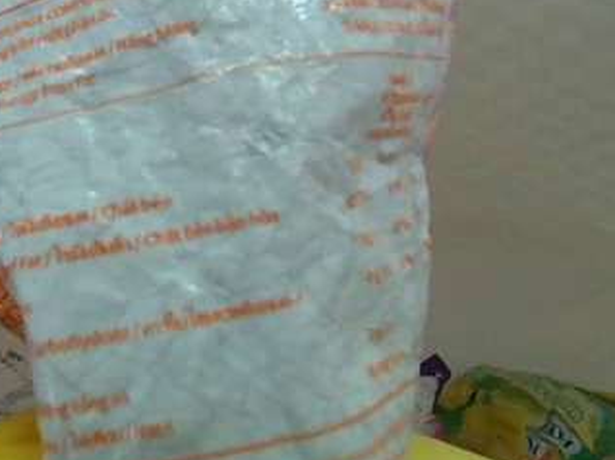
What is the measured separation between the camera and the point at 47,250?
2.11 inches

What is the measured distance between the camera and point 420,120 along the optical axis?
6.2 centimetres

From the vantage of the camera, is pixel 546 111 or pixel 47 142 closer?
pixel 47 142

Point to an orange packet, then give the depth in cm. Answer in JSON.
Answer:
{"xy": [151, 167], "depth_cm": 5.5}

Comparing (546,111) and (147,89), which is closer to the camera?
(147,89)

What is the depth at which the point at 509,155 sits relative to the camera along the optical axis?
0.39m

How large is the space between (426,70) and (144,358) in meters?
0.03

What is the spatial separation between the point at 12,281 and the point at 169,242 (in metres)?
0.01

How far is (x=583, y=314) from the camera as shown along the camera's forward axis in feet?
1.58

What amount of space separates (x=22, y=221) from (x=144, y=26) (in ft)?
0.06

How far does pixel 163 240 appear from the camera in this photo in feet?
0.18

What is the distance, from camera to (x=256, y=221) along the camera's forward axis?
0.06 m

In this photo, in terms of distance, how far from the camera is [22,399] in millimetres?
97

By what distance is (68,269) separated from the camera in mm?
53

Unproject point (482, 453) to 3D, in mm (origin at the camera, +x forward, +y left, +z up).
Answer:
(419, -87, -112)

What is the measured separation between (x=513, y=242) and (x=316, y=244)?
47.2cm

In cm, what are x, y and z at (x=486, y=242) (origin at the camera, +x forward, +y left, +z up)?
(51.8, -11.3, -0.7)
